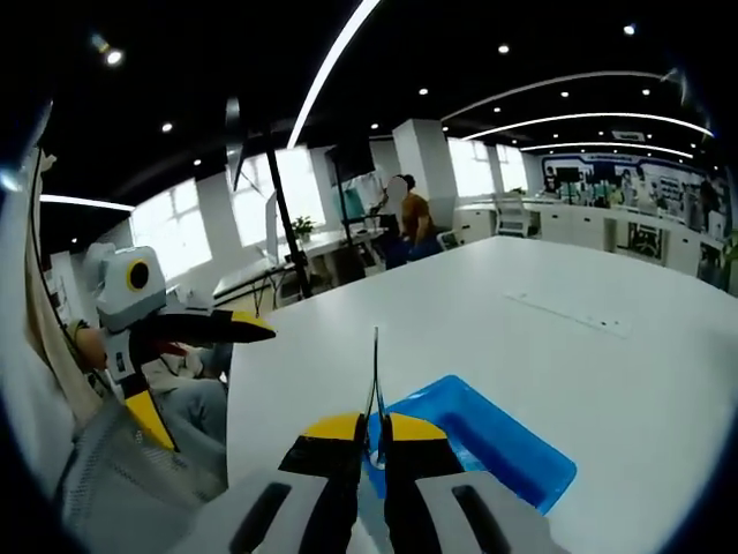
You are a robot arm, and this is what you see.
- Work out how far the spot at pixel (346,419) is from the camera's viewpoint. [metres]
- 0.092 m
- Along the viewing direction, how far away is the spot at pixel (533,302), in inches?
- 16.5 in
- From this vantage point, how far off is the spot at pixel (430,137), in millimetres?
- 3212 mm
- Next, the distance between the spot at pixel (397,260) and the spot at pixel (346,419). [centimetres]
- 208.0 cm
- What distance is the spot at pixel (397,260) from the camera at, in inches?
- 83.9 in
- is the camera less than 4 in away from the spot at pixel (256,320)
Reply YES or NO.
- NO
